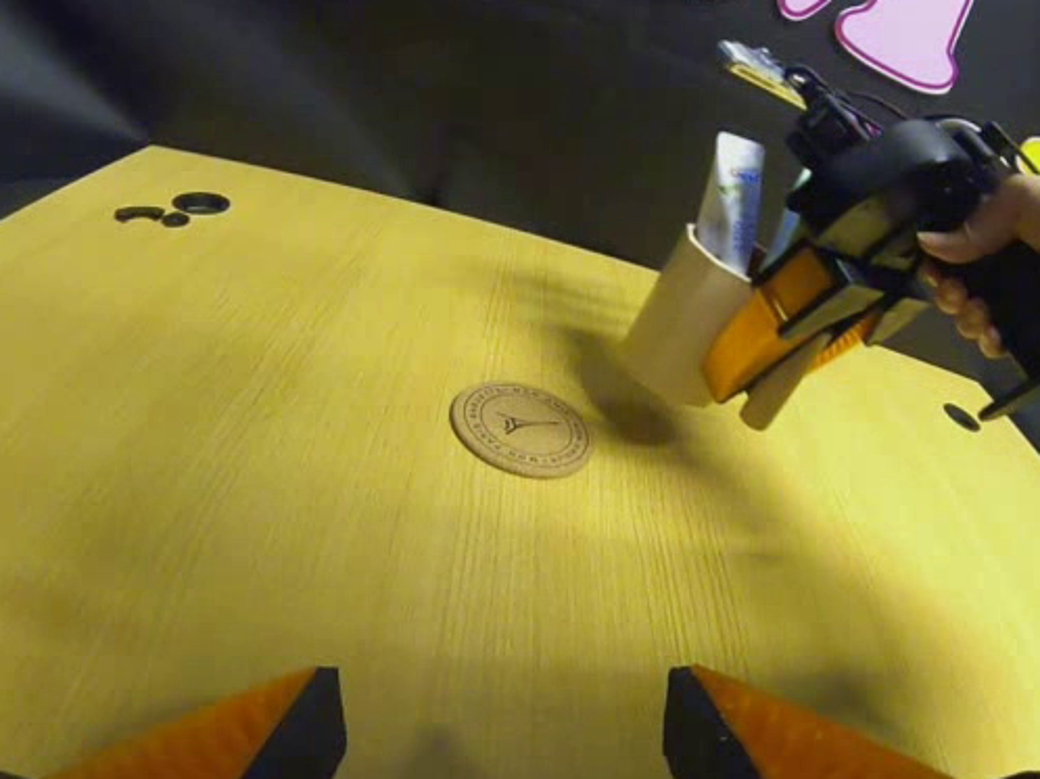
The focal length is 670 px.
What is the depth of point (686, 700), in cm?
14.0
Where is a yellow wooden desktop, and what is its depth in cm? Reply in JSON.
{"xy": [122, 516], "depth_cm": 23.9}
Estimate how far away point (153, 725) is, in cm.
17.2
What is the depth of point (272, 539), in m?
0.259
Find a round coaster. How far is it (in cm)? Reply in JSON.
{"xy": [523, 429], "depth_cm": 38.3}
